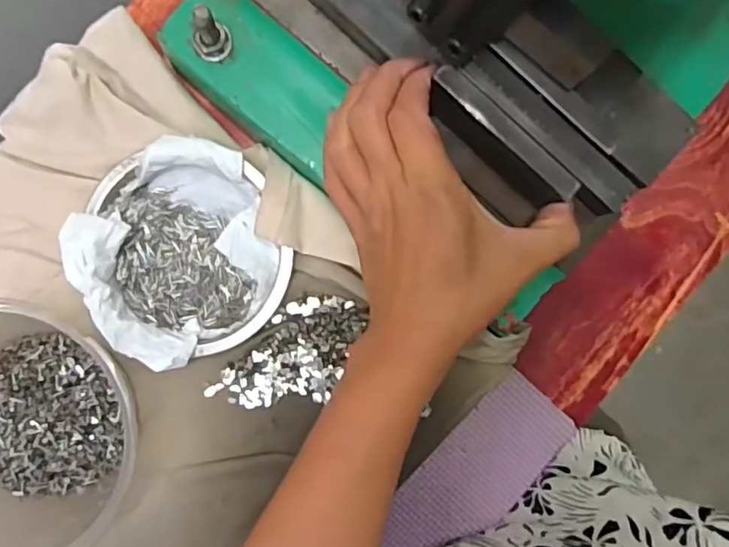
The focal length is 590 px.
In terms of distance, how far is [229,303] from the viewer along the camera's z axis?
14.50 inches

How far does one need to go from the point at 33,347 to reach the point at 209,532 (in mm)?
159

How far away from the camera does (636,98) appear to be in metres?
0.334

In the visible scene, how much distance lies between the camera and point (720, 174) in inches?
16.37

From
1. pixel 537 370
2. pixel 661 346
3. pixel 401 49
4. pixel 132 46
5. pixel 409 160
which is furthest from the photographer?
pixel 661 346

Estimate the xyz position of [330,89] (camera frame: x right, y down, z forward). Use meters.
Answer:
(-0.019, -0.098, 0.325)

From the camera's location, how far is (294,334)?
0.366 metres

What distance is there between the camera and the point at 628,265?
1.331ft

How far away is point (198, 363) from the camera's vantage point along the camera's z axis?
36.1 cm

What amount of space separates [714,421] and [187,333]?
1.197 metres

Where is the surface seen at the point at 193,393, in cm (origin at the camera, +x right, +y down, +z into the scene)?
(-10.9, 7.6, 36.5)

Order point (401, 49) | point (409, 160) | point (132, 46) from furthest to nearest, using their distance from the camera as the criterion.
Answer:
point (132, 46), point (401, 49), point (409, 160)

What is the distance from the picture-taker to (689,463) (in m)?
1.192

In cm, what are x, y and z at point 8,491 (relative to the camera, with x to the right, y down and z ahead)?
(-21.5, 13.1, 33.7)

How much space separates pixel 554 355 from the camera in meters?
0.399

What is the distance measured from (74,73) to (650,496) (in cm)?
41.6

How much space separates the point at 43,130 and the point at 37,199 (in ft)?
0.138

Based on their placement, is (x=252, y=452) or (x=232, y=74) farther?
(x=252, y=452)

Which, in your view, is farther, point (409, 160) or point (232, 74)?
point (232, 74)

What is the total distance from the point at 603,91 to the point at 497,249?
118 mm

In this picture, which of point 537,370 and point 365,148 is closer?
point 365,148

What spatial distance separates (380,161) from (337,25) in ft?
0.300

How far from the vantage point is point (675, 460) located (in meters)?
1.186
